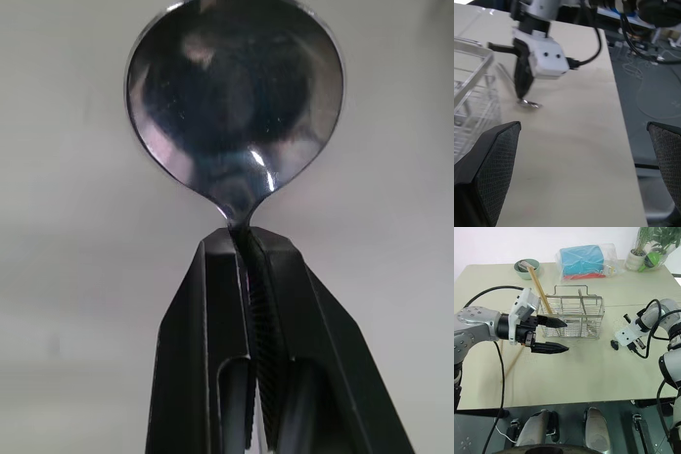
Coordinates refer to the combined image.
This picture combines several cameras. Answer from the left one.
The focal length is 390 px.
Input: the spoon seen at (236, 99), width
Output: 4.5 centimetres
